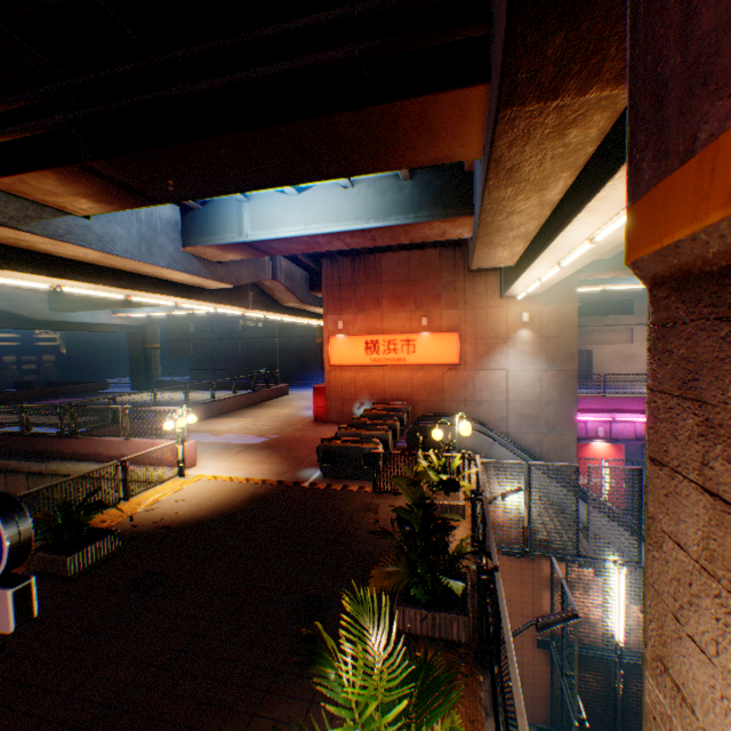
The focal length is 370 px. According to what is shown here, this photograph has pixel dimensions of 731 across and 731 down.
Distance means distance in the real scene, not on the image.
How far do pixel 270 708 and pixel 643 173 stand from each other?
6.07 m

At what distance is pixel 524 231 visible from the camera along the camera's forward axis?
351 inches

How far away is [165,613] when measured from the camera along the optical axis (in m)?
5.77

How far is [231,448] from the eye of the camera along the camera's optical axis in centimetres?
1533

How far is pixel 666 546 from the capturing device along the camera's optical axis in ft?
6.78

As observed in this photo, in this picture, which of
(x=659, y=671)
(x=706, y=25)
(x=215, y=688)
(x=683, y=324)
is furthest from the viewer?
(x=215, y=688)

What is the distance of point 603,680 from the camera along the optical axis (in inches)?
372

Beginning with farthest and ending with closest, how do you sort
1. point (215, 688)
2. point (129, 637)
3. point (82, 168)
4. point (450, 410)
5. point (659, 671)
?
point (450, 410) > point (82, 168) > point (129, 637) > point (215, 688) > point (659, 671)

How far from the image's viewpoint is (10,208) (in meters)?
7.76

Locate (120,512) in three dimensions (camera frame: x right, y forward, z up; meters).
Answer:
(-6.34, 9.46, -3.80)

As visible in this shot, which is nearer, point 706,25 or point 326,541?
point 706,25

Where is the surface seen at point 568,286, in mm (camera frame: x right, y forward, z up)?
(9213, 16609, 3607)

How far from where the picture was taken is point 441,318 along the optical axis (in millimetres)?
18078

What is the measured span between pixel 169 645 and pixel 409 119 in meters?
8.54

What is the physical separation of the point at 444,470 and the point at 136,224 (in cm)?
1114

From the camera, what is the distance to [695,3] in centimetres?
157

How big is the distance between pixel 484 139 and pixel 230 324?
47.4 m

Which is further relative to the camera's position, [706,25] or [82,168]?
[82,168]

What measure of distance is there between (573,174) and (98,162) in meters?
8.38

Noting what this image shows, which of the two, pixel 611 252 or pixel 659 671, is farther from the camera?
pixel 611 252

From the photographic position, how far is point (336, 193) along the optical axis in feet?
36.6

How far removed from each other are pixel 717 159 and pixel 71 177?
9.80 meters

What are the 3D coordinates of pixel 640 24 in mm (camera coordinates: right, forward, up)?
(1527, 2031, 1895)
